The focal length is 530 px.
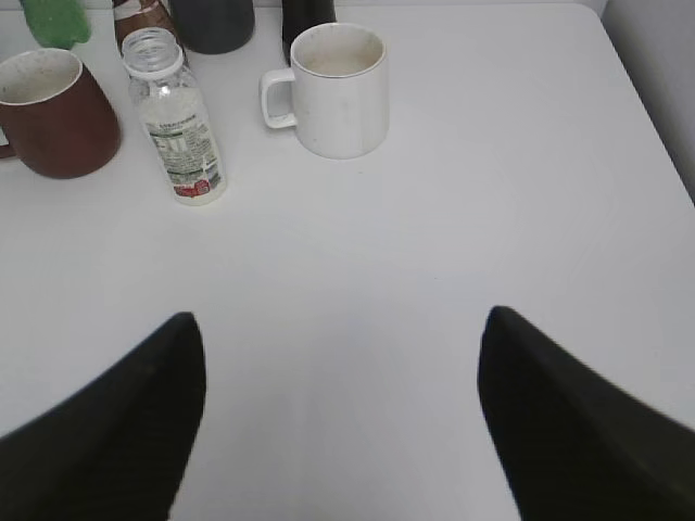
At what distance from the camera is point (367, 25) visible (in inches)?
23.99

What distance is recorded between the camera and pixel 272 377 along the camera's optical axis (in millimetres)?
359

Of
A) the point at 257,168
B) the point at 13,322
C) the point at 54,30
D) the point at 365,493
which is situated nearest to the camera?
the point at 365,493

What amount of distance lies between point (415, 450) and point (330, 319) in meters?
0.106

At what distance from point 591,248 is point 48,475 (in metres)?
0.417

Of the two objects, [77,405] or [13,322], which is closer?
[77,405]

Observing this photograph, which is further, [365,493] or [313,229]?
[313,229]

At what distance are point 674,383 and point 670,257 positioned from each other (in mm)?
104

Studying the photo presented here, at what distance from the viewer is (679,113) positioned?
0.496 m

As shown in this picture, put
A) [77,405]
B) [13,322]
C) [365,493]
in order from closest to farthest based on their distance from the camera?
[77,405], [365,493], [13,322]

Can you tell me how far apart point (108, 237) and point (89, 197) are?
0.053 metres

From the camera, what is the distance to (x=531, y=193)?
1.477ft

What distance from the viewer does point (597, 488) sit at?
7.4cm

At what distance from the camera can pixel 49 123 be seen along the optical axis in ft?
1.404

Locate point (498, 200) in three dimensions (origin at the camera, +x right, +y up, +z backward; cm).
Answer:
(12.5, 3.4, -44.7)

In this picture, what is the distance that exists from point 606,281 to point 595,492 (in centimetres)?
36.0

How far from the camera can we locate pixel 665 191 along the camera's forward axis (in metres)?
0.449

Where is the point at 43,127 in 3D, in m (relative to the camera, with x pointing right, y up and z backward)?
(-0.244, 0.090, -0.429)

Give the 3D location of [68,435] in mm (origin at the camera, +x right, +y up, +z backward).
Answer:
(-38, -27, -74)

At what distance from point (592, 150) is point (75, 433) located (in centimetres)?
49.0

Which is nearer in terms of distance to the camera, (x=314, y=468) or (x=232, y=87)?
(x=314, y=468)

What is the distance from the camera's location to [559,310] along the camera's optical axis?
15.14 inches

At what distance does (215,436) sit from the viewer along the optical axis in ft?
1.104
